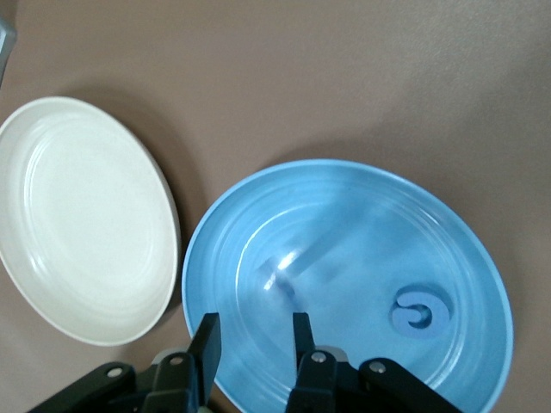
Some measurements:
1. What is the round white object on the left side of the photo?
It is a white plate.
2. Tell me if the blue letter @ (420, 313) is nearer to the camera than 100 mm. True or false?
False
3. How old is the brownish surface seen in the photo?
The photo cannot show its age.
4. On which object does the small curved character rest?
On the blue plate.
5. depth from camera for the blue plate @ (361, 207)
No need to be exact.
199 mm
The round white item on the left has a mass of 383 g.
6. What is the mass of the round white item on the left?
383 g.
